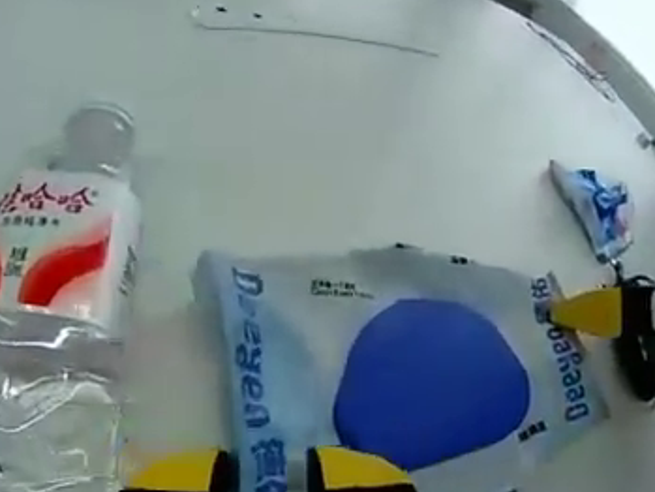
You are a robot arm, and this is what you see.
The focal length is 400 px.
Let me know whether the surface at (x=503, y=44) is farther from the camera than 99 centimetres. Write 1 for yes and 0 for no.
0
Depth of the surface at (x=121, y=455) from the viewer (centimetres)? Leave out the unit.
10.7
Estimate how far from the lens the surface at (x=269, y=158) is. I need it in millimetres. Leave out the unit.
214
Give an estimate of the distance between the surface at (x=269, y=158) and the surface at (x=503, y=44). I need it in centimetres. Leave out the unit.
69.1
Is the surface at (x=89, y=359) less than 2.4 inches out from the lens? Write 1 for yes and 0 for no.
0
